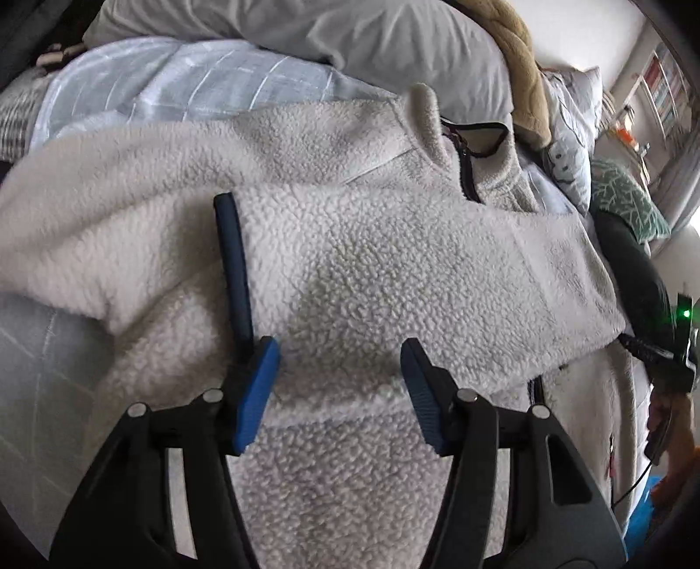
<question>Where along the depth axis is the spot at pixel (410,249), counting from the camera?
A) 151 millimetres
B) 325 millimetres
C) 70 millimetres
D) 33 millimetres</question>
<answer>A)</answer>
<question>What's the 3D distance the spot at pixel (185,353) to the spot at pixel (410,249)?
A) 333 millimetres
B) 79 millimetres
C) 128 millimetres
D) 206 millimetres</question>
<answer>C)</answer>
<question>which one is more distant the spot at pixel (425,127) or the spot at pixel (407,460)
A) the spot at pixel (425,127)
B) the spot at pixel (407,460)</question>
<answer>A)</answer>
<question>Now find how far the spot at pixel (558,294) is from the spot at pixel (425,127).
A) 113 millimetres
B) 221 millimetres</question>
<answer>B)</answer>
